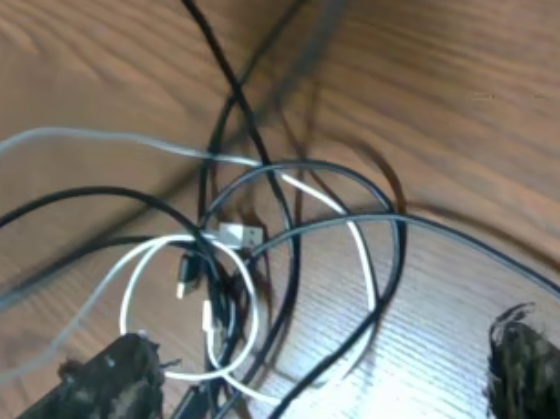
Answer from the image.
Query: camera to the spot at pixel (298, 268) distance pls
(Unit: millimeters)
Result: Approx. 345 millimeters.
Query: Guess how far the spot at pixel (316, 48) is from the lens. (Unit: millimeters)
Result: Approx. 346 millimeters.
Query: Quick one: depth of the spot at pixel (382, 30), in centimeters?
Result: Approx. 32.6 centimeters.
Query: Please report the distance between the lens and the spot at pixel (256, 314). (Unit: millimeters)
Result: Approx. 357 millimeters.
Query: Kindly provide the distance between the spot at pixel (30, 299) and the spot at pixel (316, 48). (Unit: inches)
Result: Approx. 11.4 inches.
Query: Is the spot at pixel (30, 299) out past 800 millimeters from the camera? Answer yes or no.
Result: No.
